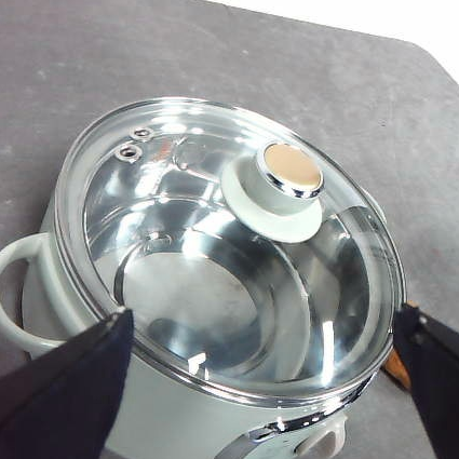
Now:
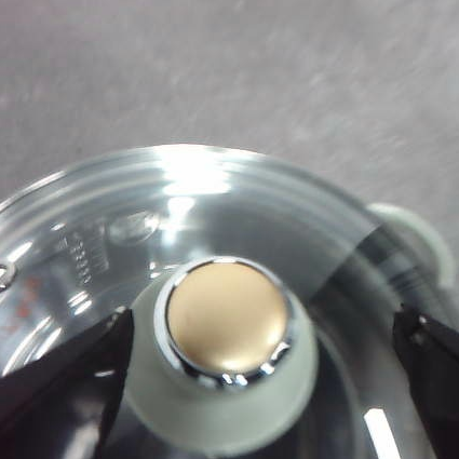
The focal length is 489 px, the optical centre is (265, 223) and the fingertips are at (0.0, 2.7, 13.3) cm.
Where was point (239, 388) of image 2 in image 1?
[294, 197]
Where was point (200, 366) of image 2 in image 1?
[279, 179]
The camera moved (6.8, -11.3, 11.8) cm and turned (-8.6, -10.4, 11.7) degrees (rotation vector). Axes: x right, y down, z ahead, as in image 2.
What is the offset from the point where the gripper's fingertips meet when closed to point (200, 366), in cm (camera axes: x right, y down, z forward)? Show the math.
Match in image 1: (279, 179)
Lens distortion: small
Corrected for the turn = (279, 179) rotated by (8.6, 10.4, -11.7) degrees = (353, 91)
Disparity in y = 91 − 366 = -275 px
Pixels from centre = 91 − 223 = -132 px
Depth = (focal length × move down − pixels from centre × move ahead) / disparity = (489 × (-11.3) − (-132) × 11.8) / (-275) = (-5525.7 − (-1557.6)) / (-275) = -3968.1 / (-275) = 14.4 cm
Right of the camera = (x − centre x) × depth / focal length = (200 − 265) × 14.4 / 489 = -1.9 cm
Down from the camera = (y − centre y) × depth / focal length = (366 − 223) × 14.4 / 489 = 4.2 cm
Offset = (right, down, depth) − fingertips = (-1.9, 4.2, 14.4) − (0.0, 2.7, 13.3) = (-1.9, 1.5, 1.1) cm
If I closed now, would that point be between the fingertips? no
